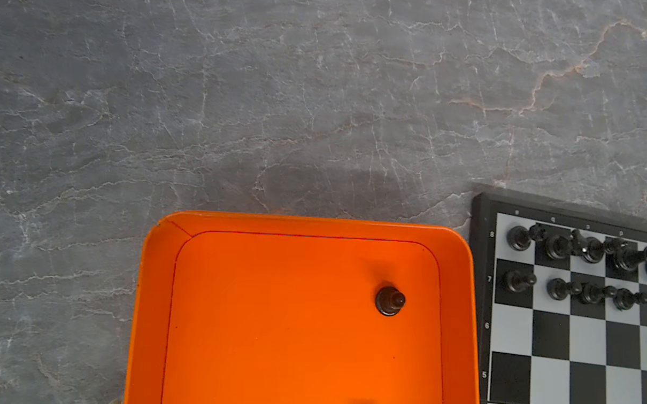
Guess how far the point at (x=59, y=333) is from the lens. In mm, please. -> Roughly 235 mm.
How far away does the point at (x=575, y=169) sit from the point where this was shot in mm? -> Roughly 294 mm.
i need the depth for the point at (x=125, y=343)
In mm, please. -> Roughly 235 mm.
